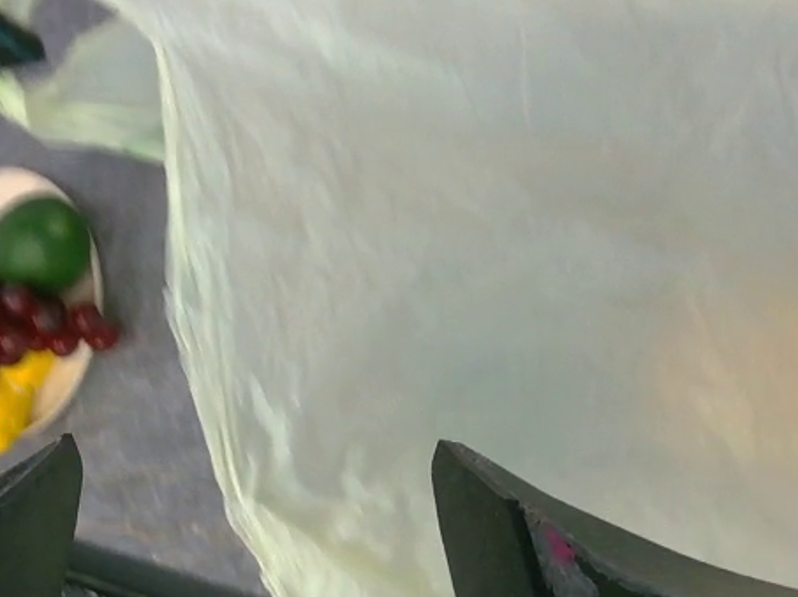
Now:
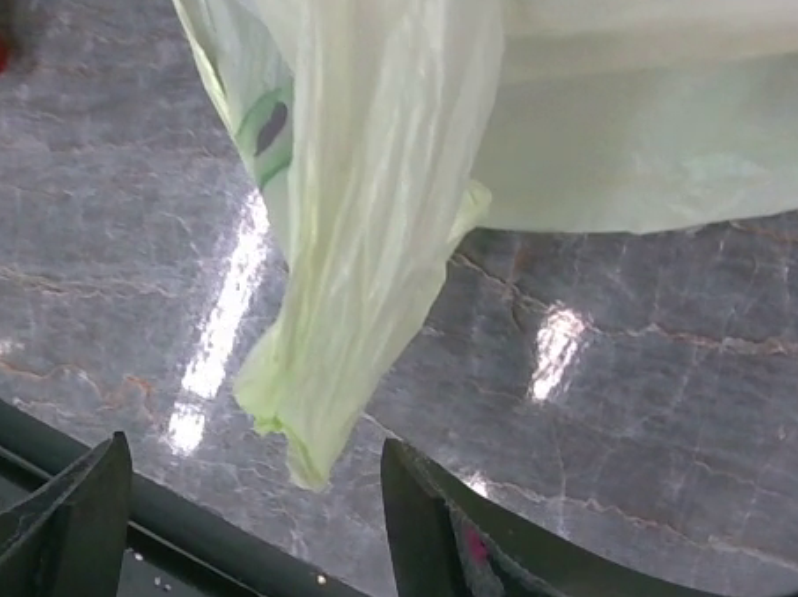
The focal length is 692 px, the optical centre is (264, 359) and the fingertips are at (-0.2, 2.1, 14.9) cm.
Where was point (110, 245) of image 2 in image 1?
[197, 436]
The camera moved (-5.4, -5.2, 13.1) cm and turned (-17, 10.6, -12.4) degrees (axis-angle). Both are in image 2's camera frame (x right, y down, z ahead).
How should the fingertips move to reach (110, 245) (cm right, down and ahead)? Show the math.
In image 1: (197, 436)
Lens distortion: small
With the camera's turn undone = (197, 436) rotated by (17, -10.6, 12.4) degrees = (69, 197)
Shift in y = 197 − 245 = -48 px
Pixels from centre = 197 − 359 = -162 px
Depth = (focal length × move down − pixels from centre × move ahead) / shift = (692 × (-5.2) − (-162) × 13.1) / (-48) = (-3598.4 − (-2122.2)) / (-48) = -1476.2 / (-48) = 30.8 cm
Right of the camera = (x − centre x) × depth / focal length = (110 − 264) × 30.8 / 692 = -6.9 cm
Down from the camera = (y − centre y) × depth / focal length = (245 − 359) × 30.8 / 692 = -5.1 cm
Offset = (right, down, depth) − fingertips = (-6.9, -5.1, 30.8) − (-0.2, 2.1, 14.9) = (-6.7, -7.2, 15.9) cm
Between the fingers? no
